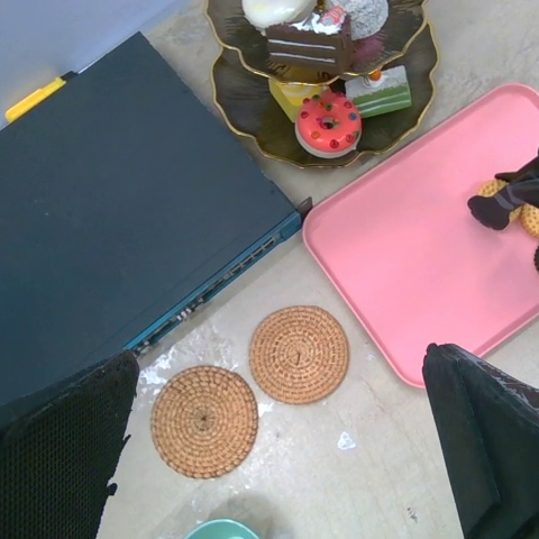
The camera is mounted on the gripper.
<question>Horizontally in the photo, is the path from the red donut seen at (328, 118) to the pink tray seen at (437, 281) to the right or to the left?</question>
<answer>right</answer>
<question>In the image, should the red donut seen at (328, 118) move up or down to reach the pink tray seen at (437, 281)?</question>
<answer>down</answer>
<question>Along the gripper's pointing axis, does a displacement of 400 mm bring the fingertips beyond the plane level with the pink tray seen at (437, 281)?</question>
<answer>yes</answer>
